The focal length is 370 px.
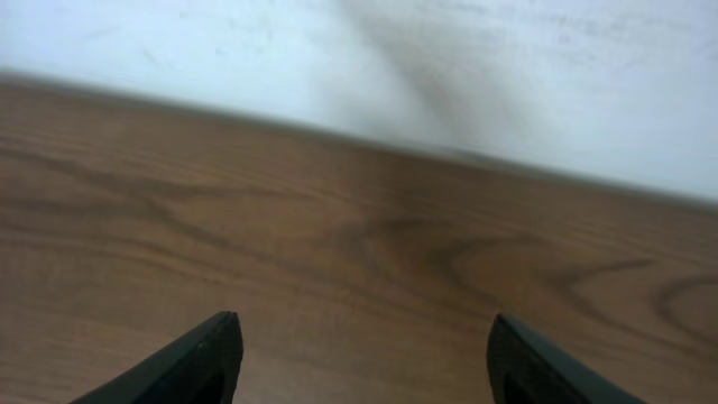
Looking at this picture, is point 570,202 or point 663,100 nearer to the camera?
point 663,100

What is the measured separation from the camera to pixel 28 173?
35.2 centimetres

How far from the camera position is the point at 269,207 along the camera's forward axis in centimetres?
34.9

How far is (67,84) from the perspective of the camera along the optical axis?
397 millimetres

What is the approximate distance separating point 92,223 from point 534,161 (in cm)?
44.3

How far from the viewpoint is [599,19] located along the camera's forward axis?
248mm

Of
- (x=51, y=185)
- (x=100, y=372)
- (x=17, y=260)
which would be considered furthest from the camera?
(x=51, y=185)

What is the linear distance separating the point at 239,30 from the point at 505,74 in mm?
234

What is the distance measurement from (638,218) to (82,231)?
1.763 ft

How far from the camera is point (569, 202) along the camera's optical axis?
0.366 m

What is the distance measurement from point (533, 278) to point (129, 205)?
38.5 centimetres

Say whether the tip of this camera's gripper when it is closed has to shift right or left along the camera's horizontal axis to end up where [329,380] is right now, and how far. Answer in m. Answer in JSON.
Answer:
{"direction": "left", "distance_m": 0.026}

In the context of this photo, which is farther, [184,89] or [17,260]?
[184,89]

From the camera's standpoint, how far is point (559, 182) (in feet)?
1.230

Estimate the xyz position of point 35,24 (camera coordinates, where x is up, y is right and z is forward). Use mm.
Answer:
(177, -323, 357)

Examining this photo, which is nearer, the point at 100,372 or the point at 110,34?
the point at 100,372

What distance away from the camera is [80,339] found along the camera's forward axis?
0.298 metres

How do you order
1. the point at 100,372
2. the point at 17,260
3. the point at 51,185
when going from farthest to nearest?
the point at 51,185 > the point at 17,260 > the point at 100,372

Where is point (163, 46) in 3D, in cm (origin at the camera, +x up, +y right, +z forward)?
(15.3, -19.4, 35.3)

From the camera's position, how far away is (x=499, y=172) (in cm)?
37.6

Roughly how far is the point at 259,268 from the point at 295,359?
0.084m

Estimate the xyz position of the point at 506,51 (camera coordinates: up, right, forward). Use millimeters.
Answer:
(120, 114, 285)

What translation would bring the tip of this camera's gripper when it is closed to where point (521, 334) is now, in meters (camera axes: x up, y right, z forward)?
(0.005, 0.036, -0.016)

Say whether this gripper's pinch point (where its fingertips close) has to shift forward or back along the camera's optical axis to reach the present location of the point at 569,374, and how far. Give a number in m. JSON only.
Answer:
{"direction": "back", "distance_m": 0.032}

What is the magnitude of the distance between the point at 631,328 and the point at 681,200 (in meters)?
0.157

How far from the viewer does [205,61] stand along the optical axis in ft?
1.182

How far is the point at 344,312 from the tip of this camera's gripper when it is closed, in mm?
230
